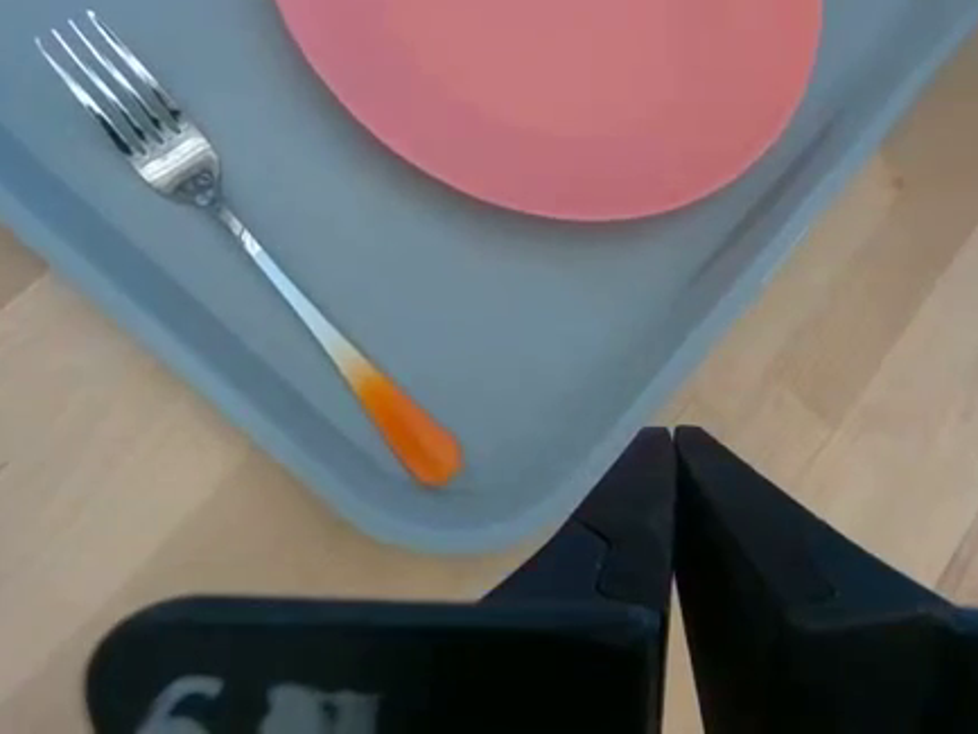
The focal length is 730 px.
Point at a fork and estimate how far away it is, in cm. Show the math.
Pixel: (147, 125)
Edges: (73, 39), (449, 481)
Size in pixels = √((449 - 73)² + (481 - 39)²) = 580 px
Actual size ≈ 21.1 cm
Distance from the camera = focal length · actual size / size in pixels = 730 · 21.1 / 580 = 26.6 cm
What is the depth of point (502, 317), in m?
0.30
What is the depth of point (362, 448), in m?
0.28
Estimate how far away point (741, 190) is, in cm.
34.5
